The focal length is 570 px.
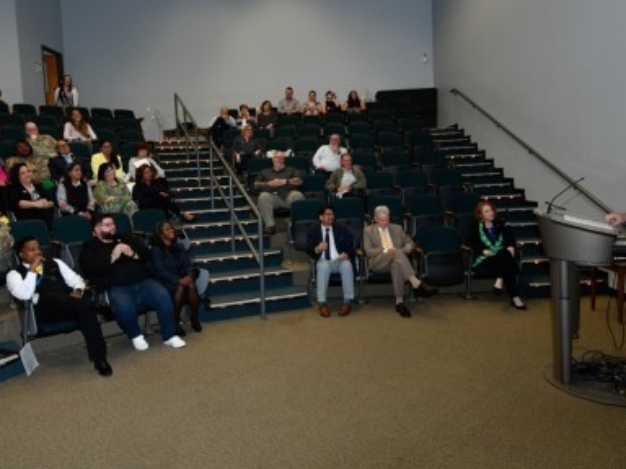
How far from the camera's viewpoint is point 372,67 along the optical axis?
14.7 m

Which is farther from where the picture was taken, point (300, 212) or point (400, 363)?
point (300, 212)

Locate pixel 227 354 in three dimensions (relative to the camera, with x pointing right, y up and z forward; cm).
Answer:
(-77, -107, 515)

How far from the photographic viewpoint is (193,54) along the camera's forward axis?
14.6 metres

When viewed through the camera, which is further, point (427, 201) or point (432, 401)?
point (427, 201)

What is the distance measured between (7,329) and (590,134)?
272 inches

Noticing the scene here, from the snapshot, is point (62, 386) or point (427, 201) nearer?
point (62, 386)

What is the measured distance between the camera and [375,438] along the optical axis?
3.40 m

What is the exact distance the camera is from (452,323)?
19.5ft

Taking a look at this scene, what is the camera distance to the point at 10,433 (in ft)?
11.9

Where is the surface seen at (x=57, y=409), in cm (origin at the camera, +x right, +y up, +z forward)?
(-181, -124, 402)

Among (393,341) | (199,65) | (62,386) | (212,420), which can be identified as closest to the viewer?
(212,420)

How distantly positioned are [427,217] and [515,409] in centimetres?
428

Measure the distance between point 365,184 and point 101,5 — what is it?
10.1 metres

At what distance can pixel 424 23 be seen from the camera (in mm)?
14676

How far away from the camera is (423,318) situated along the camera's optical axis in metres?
6.16

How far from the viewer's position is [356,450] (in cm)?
327

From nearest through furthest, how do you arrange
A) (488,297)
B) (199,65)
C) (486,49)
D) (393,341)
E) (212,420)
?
(212,420) → (393,341) → (488,297) → (486,49) → (199,65)

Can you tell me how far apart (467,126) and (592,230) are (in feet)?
30.3

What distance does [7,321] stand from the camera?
503 centimetres

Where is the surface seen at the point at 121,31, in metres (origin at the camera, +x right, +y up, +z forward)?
(-4.97, 5.26, 14.55)

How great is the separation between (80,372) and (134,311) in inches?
30.7

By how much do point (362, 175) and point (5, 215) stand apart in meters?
4.74
